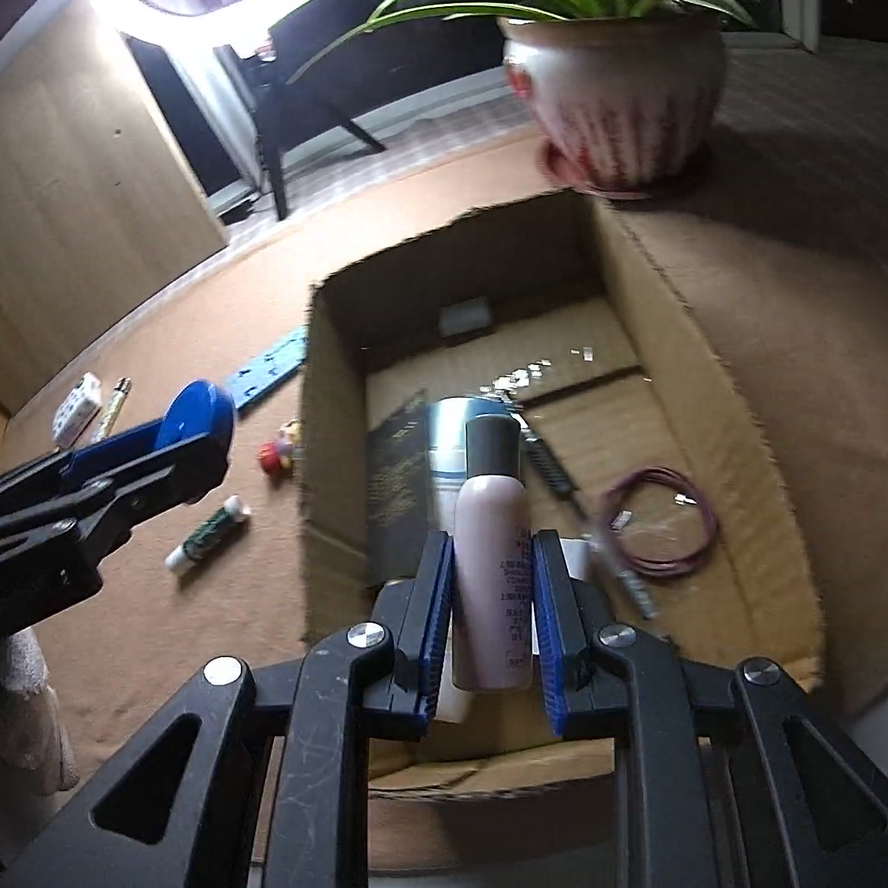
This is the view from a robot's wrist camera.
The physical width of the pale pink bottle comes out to 1.8 centimeters.
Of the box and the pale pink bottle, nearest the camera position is the pale pink bottle.
